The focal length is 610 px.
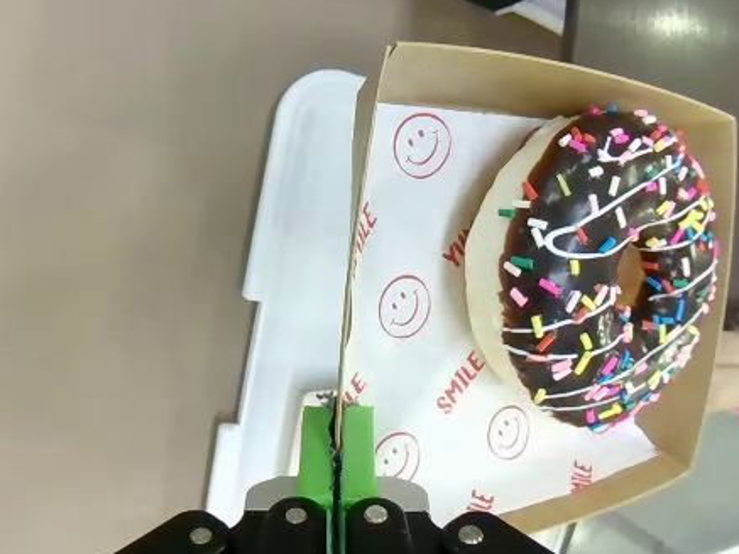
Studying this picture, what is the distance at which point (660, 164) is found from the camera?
173 mm

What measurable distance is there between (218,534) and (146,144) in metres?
0.370

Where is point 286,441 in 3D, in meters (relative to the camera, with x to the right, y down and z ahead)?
(-0.066, 0.135, 0.485)

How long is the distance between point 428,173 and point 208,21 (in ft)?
1.040

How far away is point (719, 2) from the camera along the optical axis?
0.348 m

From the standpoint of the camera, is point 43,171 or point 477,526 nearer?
point 477,526

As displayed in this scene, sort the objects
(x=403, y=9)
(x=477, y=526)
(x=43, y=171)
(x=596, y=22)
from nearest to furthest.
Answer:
(x=477, y=526) → (x=596, y=22) → (x=43, y=171) → (x=403, y=9)

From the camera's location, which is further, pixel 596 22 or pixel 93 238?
pixel 93 238

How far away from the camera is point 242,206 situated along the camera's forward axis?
44.9 cm

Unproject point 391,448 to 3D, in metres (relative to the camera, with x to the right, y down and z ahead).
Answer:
(0.007, 0.051, 0.179)

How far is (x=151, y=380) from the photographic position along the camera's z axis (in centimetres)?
43.8

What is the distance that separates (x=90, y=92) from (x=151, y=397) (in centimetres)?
23.2

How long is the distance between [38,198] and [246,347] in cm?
19.3

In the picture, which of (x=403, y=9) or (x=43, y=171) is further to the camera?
(x=403, y=9)

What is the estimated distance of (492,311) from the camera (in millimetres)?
176

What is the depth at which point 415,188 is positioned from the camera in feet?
0.570

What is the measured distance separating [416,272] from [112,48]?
33.0cm

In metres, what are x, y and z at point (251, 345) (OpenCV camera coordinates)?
(-0.089, 0.052, 0.453)

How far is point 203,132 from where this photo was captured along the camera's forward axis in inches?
16.82

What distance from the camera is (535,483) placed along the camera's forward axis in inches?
8.45

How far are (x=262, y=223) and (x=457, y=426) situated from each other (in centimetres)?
27.4

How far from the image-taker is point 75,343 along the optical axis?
409 mm

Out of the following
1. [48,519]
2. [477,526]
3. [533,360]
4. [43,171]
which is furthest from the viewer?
[48,519]
